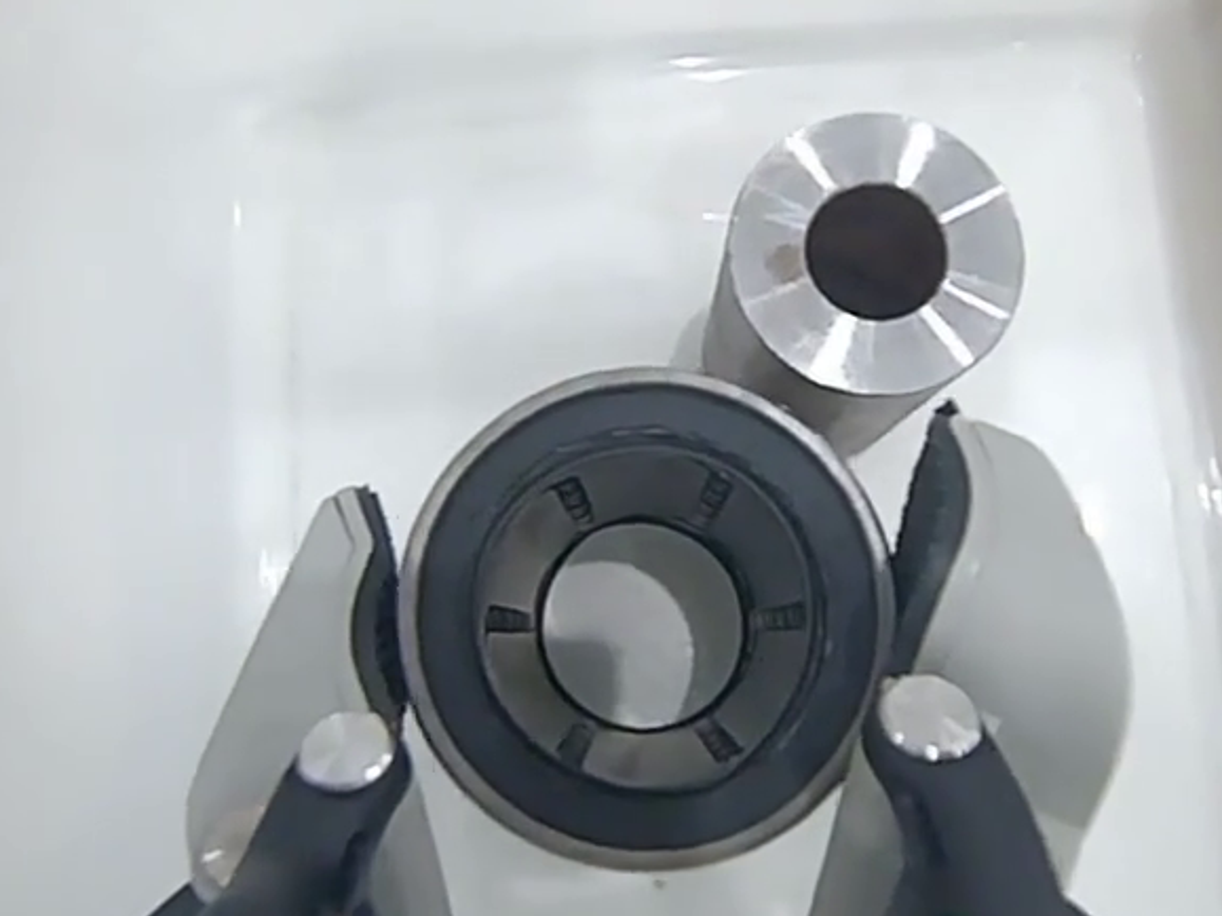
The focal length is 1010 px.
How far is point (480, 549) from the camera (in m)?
0.107
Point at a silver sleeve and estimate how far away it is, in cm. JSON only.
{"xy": [874, 279], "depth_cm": 12.8}
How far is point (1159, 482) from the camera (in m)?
0.176
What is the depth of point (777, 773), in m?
0.101
